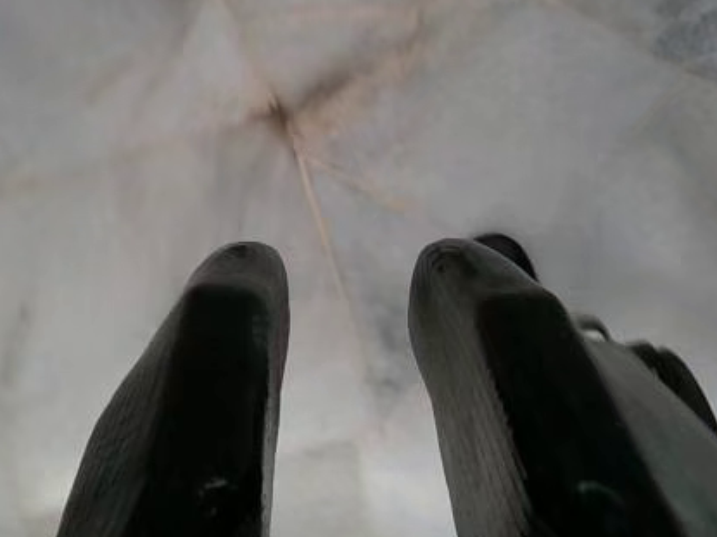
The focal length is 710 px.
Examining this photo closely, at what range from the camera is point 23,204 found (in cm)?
67.7

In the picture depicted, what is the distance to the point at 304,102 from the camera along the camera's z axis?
65.8 centimetres

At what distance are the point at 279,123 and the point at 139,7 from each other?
7.34 inches

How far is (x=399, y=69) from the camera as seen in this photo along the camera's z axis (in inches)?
25.73

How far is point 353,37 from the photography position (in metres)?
0.654

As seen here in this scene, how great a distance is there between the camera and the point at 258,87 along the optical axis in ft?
2.164

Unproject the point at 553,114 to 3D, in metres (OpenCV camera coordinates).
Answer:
(0.178, -0.141, 0.649)

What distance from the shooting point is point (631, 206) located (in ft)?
2.133

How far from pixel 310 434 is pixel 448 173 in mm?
276

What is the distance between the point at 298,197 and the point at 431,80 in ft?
0.546

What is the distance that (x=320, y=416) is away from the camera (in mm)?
668

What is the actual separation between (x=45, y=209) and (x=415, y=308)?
2.157ft

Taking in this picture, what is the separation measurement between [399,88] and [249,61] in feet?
0.482

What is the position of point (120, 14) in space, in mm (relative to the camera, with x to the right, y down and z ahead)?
(-239, -254, 668)

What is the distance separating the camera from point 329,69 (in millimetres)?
656

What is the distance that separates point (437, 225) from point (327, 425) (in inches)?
8.41

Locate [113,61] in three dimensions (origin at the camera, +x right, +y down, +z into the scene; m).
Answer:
(-0.244, -0.206, 0.668)

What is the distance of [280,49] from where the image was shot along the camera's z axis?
0.657 meters
